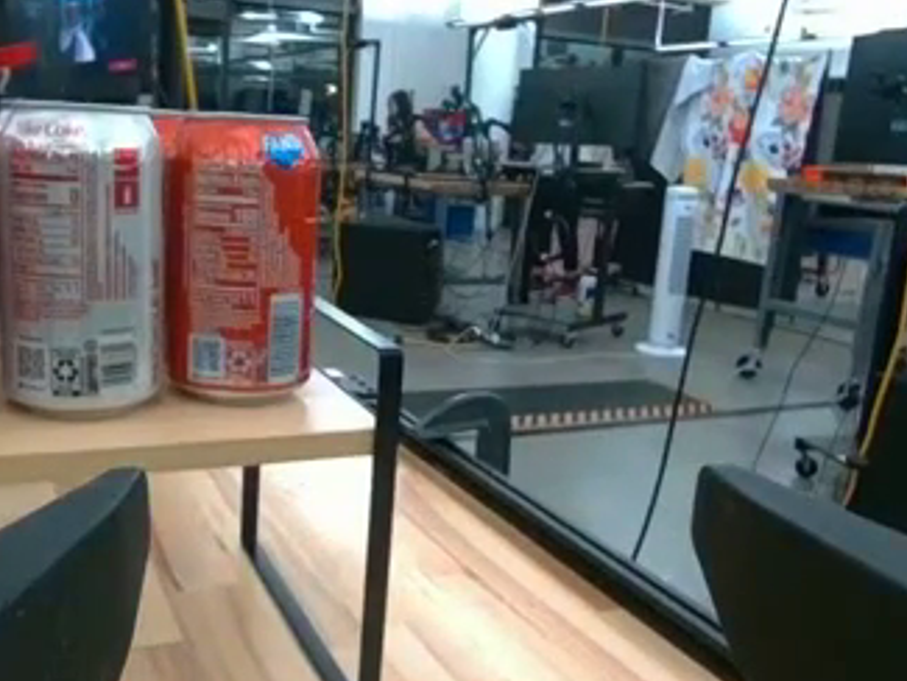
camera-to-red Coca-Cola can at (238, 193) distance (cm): 36.7
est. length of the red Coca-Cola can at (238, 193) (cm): 11.8
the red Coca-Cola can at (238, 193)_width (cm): 5.9
